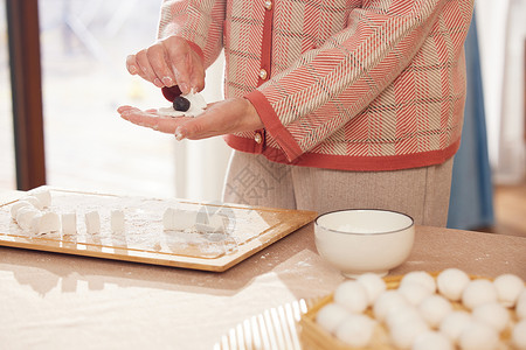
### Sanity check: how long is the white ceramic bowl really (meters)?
0.1m.

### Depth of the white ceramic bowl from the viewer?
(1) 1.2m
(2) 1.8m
1

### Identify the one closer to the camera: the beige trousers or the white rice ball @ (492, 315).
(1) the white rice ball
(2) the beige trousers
1

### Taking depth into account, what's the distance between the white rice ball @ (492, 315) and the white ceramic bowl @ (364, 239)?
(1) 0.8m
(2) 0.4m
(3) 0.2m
3

